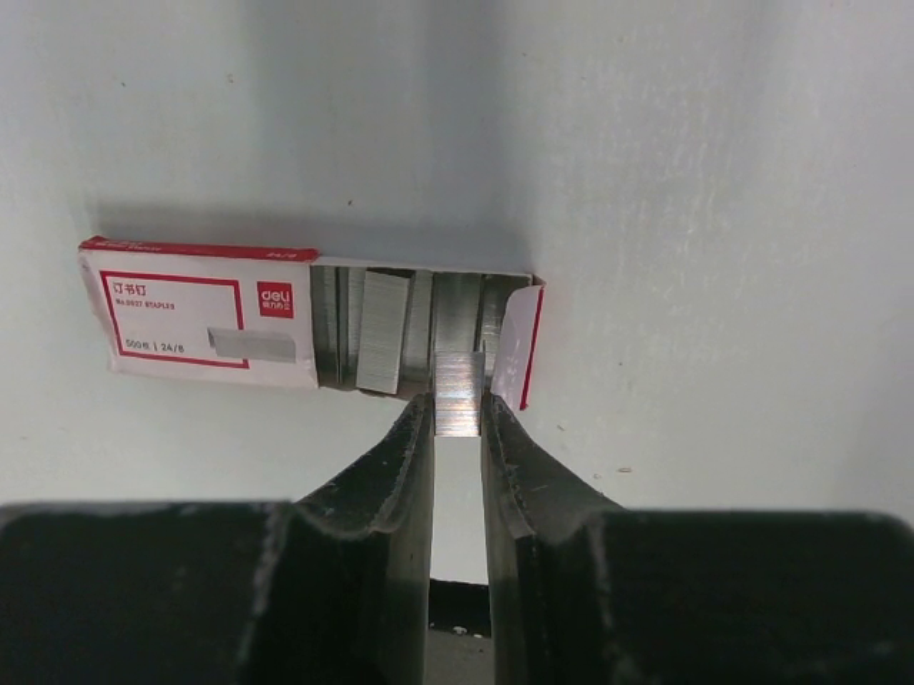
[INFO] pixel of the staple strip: (457, 381)
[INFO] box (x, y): (200, 326)
